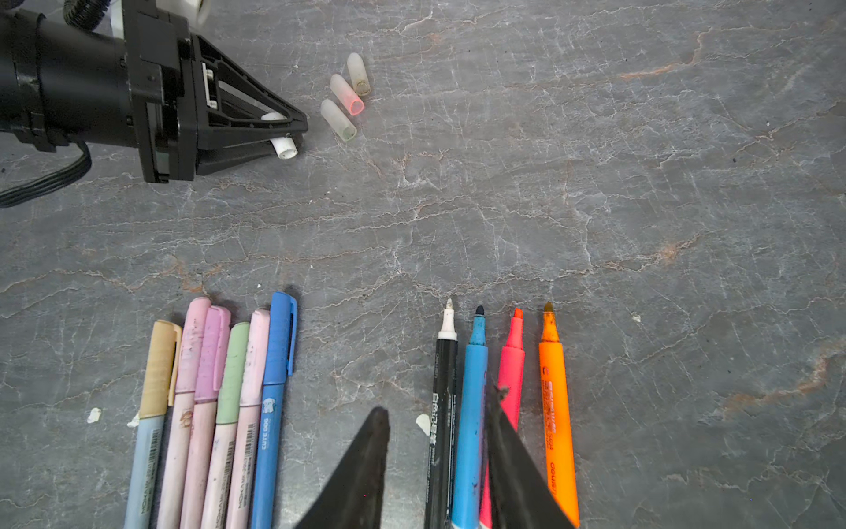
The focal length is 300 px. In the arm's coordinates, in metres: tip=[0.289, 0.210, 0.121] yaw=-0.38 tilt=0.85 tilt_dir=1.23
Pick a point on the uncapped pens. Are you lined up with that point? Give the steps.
Uncapped pens: at (512, 366)
Going straight down, the gripper lands at: (439, 409)
Offset right in the picture: about 0.046 m
Offset up in the picture: about 0.023 m
Picture right, in the arm's axes = (cos(yaw), sin(yaw)) = (cos(-0.38), sin(-0.38)) = (0.929, -0.371)
Picture up, in the arm's axes = (-sin(yaw), cos(yaw)) = (0.371, 0.929)
Move = offset right * picture right + offset up * picture up = 0.046 * (0.929, -0.371) + 0.023 * (0.371, 0.929) = (0.051, 0.004) m
Goal = tip + move = (0.289, 0.210) + (0.051, 0.004) = (0.340, 0.214) m
Distance to move = sqrt(0.051^2 + 0.004^2) = 0.051 m
Lined up (within 0.02 m)? 0.051 >= 0.02, so no
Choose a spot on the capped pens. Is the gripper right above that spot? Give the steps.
Capped pens: at (213, 386)
Going straight down, the gripper lands at: (439, 409)
Offset right in the picture: about -0.145 m
Offset up in the picture: about 0.011 m
Picture right, in the arm's axes = (cos(yaw), sin(yaw)) = (cos(-0.38), sin(-0.38)) = (0.929, -0.371)
Picture up, in the arm's axes = (-sin(yaw), cos(yaw)) = (0.371, 0.929)
Move = offset right * picture right + offset up * picture up = -0.145 * (0.929, -0.371) + 0.011 * (0.371, 0.929) = (-0.131, 0.064) m
Goal = tip + move = (0.289, 0.210) + (-0.131, 0.064) = (0.158, 0.274) m
Distance to move = sqrt((-0.131)^2 + 0.064^2) = 0.146 m
Lined up (within 0.02 m)? 0.146 >= 0.02, so no
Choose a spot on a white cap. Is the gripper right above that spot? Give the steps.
White cap: at (285, 148)
Going straight down, the gripper lands at: (439, 409)
Offset right in the picture: about -0.125 m
Offset up in the picture: about 0.180 m
Picture right, in the arm's axes = (cos(yaw), sin(yaw)) = (cos(-0.38), sin(-0.38)) = (0.929, -0.371)
Picture up, in the arm's axes = (-sin(yaw), cos(yaw)) = (0.371, 0.929)
Move = offset right * picture right + offset up * picture up = -0.125 * (0.929, -0.371) + 0.180 * (0.371, 0.929) = (-0.049, 0.214) m
Goal = tip + move = (0.289, 0.210) + (-0.049, 0.214) = (0.240, 0.424) m
Distance to move = sqrt((-0.049)^2 + 0.214^2) = 0.220 m
Lined up (within 0.02 m)? 0.220 >= 0.02, so no
